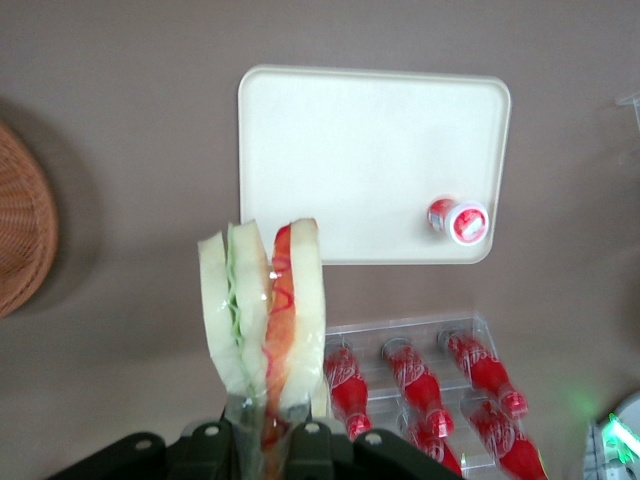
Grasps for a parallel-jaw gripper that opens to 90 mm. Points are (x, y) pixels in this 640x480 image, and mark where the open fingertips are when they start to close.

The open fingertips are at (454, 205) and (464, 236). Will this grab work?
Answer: No

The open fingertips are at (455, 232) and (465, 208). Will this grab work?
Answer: No

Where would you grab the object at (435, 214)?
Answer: [[447, 245], [472, 194]]

